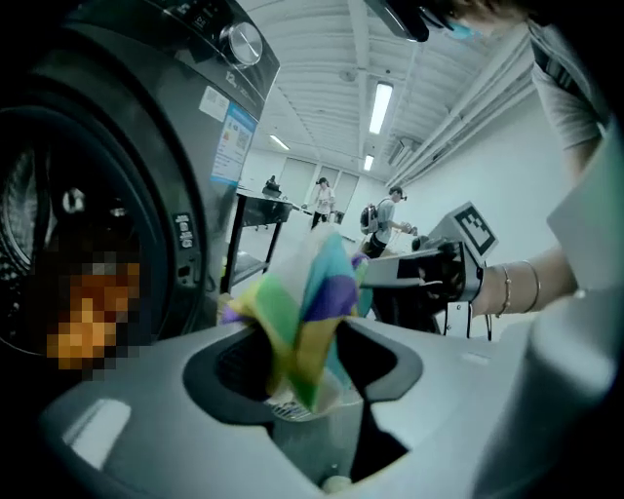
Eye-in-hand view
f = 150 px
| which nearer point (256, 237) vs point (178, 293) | point (178, 293) |
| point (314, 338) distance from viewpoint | 7.8 cm |
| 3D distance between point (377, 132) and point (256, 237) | 297.1 cm |
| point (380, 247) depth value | 225.3 cm |
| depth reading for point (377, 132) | 205.5 cm |
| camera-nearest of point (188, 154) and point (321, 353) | point (321, 353) |
